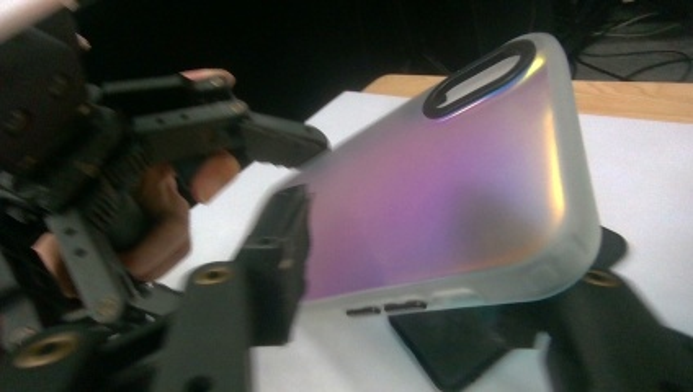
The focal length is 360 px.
Q: For this image, determine the depth of pixel x=365, y=167. Round it.
A: Around 12 cm.
Q: Looking at this photo, what's the depth of pixel x=322, y=141? Round it.
A: Roughly 16 cm.
Q: Camera-to-pixel x=420, y=338 range? Round it.
A: It's about 25 cm away.
